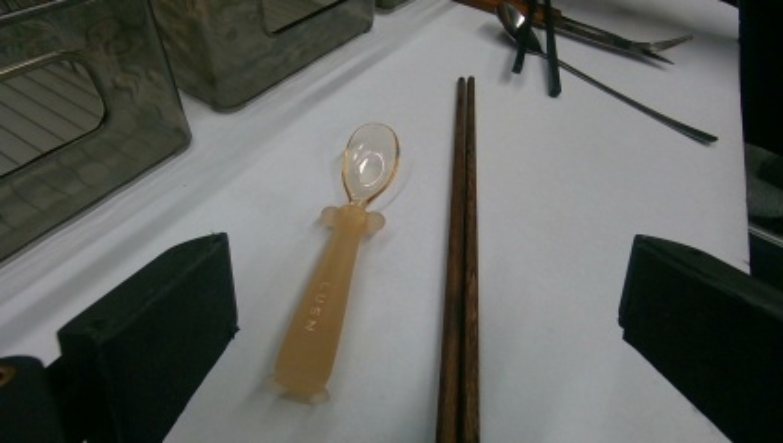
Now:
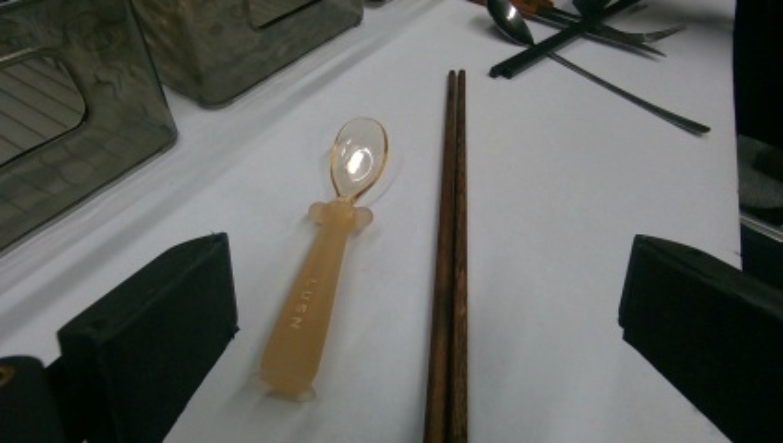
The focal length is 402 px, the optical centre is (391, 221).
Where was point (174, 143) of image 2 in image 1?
[188, 145]
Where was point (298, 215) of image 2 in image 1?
[310, 218]
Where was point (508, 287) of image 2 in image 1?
[518, 292]
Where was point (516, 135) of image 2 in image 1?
[525, 142]
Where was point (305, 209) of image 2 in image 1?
[317, 213]
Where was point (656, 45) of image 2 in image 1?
[664, 53]
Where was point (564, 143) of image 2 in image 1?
[572, 150]
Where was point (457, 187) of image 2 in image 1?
[467, 193]
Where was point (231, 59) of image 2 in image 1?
[245, 64]
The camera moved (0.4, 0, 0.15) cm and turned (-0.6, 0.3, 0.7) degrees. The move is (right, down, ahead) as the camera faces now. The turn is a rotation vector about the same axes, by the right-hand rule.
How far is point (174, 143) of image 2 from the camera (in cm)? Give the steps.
Match in image 1: (188, 145)
Lens distortion: small
Without the rotation = (188, 145) rotated by (0.6, -0.3, -0.7) degrees = (184, 143)
Shift in x = 184 - 174 = 10 px
Pixels from centre = 184 - 391 = -207 px
Depth = (focal length * move right - pixels from centre * move ahead) / shift = (402 * 0.4 - (-207) * 0.15) / 10 = (160.8 - (-31.05)) / 10 = 191.85 / 10 = 19.2 cm
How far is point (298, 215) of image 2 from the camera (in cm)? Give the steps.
Match in image 1: (310, 218)
Lens distortion: small
Without the rotation = (310, 218) rotated by (0.6, -0.3, -0.7) degrees = (308, 215)
Shift in x = 308 - 298 = 10 px
Pixels from centre = 308 - 391 = -83 px
Depth = (focal length * move right - pixels from centre * move ahead) / shift = (402 * 0.4 - (-83) * 0.15) / 10 = (160.8 - (-12.45)) / 10 = 173.25 / 10 = 17.3 cm
